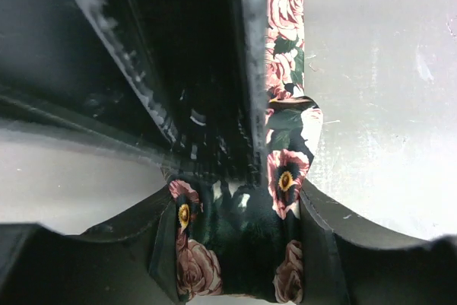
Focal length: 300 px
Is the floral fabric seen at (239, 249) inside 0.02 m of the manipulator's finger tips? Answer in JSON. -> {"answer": false}
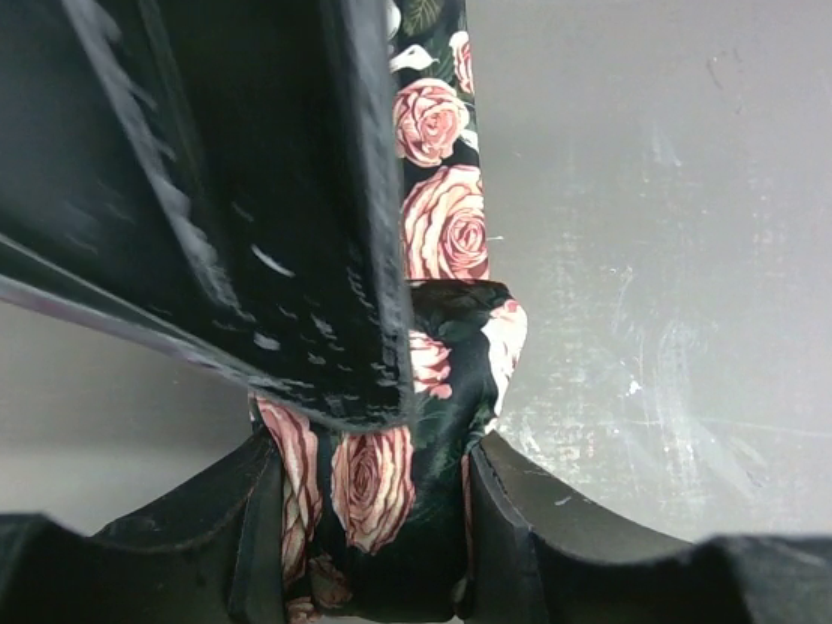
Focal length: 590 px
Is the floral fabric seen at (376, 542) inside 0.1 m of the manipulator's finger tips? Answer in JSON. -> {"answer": true}
